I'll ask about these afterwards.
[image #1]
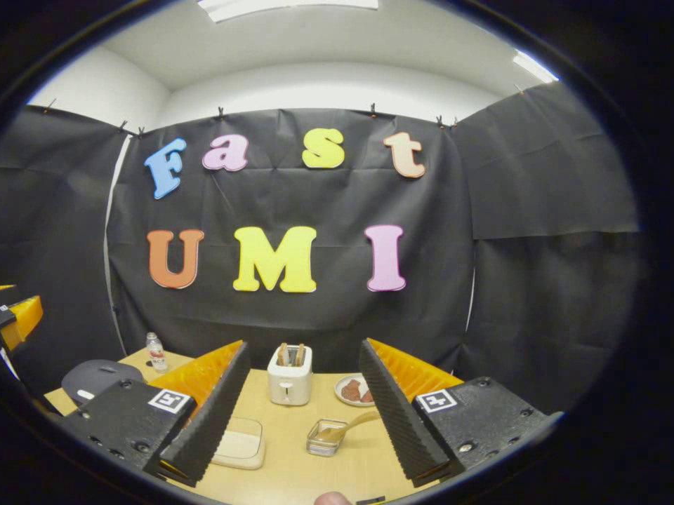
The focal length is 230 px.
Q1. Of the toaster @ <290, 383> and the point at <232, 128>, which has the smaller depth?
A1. toaster @ <290, 383>

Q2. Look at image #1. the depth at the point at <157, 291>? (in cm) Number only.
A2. 80.1

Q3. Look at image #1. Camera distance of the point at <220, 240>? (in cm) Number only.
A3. 90.2

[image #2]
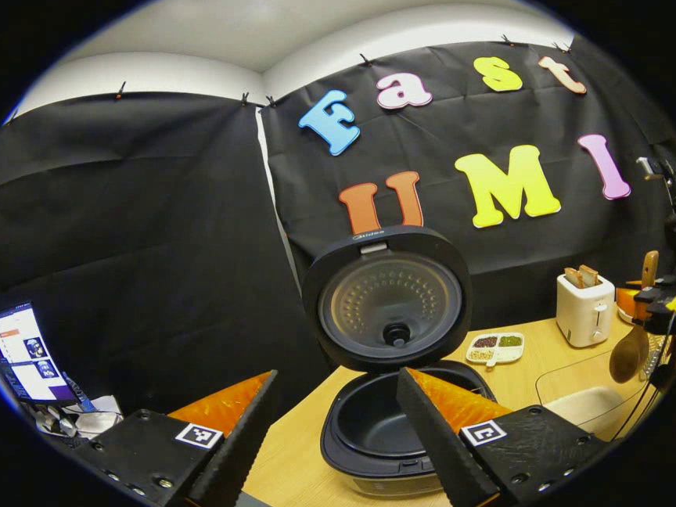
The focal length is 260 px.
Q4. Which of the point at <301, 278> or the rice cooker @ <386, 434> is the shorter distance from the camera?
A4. rice cooker @ <386, 434>

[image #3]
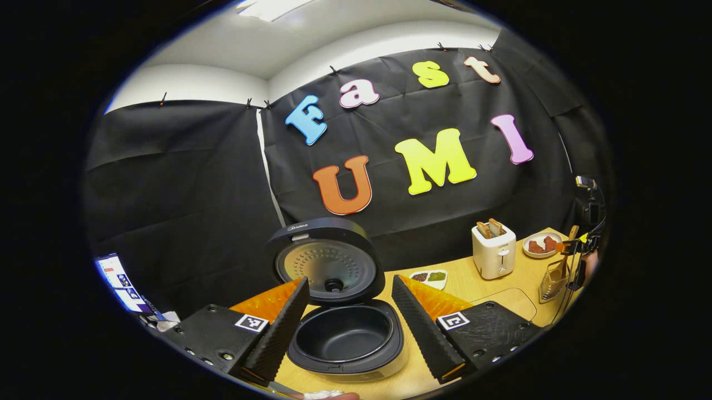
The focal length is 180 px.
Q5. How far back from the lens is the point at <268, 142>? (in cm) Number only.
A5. 98.4

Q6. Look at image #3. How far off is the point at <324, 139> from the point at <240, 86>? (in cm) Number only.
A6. 150.7

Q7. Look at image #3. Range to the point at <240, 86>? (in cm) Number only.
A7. 120.8

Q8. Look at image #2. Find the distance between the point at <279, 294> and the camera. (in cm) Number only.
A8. 101.3

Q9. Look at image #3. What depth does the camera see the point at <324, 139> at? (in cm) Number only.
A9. 89.7

